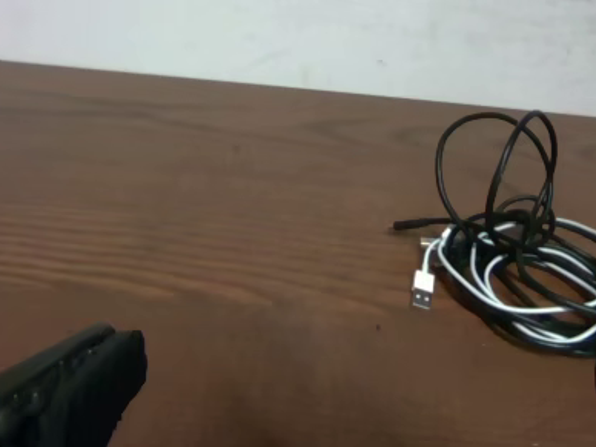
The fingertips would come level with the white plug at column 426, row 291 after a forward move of 7.5 in.
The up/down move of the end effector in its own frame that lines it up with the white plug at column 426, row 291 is 5.5 in down.
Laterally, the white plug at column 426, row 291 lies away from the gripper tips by 1.4 in right.
